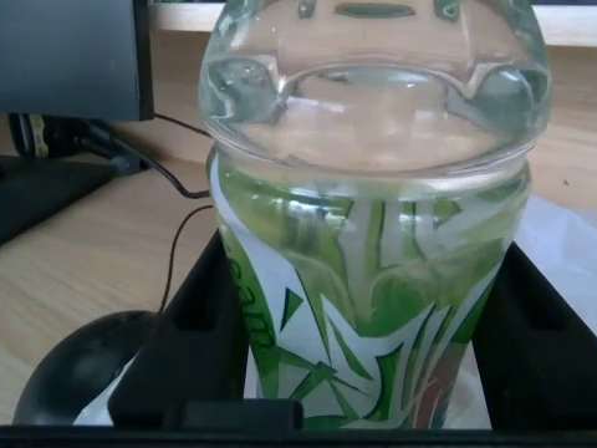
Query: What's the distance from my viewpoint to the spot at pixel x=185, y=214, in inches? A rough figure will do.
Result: 16
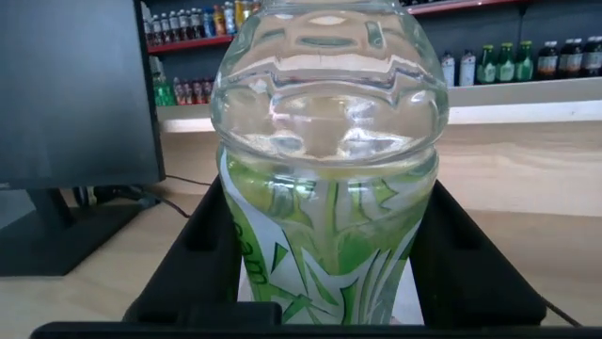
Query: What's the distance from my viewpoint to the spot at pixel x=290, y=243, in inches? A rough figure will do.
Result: 3
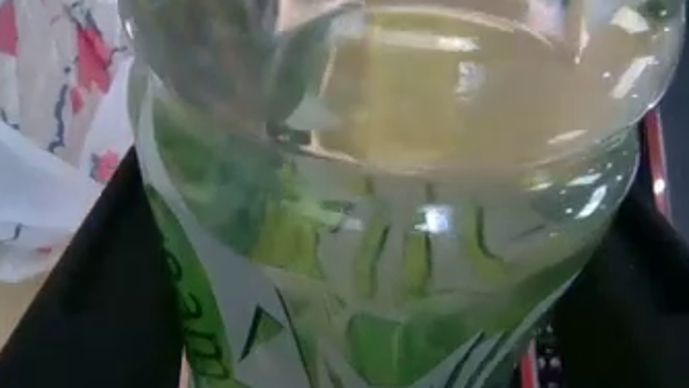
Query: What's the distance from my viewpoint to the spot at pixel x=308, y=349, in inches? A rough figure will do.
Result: 3
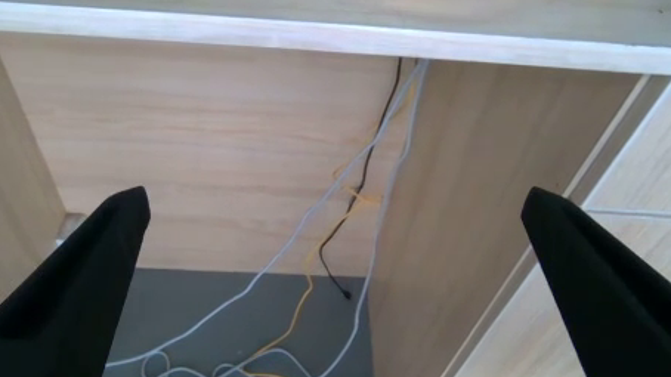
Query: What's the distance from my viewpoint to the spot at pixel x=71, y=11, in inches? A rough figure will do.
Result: 9
